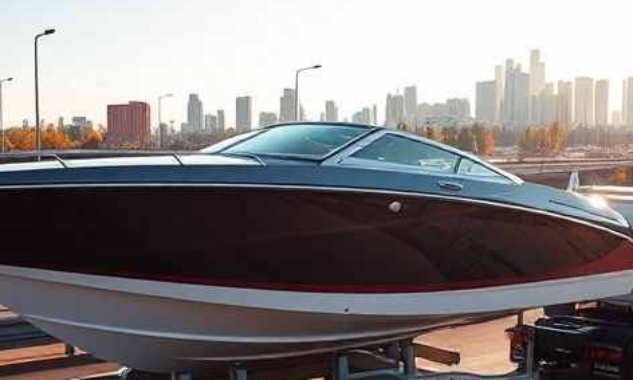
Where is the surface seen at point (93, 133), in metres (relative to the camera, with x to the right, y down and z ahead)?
(-17.53, -4.41, 65.22)

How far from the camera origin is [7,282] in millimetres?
5691

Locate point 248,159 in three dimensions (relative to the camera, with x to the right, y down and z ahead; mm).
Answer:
(-534, -241, 6559)

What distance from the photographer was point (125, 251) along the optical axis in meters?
5.72

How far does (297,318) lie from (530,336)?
10.6 ft

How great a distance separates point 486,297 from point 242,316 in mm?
2511

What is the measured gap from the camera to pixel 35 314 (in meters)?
5.87

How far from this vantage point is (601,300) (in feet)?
30.5

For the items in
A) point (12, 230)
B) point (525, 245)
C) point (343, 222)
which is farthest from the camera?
point (525, 245)

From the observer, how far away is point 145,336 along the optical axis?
19.7 ft

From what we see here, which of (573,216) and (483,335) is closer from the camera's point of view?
(573,216)

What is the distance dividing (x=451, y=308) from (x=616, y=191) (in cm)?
479

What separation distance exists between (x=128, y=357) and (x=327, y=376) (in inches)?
74.0

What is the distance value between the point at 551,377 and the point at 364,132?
4888 mm

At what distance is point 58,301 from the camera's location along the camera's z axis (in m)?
5.79

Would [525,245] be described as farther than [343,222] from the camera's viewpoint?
Yes

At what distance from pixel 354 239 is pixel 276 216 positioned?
0.74 metres

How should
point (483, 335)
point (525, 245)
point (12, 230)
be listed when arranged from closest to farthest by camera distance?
point (12, 230), point (525, 245), point (483, 335)

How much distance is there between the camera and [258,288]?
6.15 m

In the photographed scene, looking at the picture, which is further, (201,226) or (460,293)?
(460,293)

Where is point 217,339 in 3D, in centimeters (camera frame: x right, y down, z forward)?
(-75, 113, 622)

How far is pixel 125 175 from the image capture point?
5.68 metres

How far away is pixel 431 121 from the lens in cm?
6332
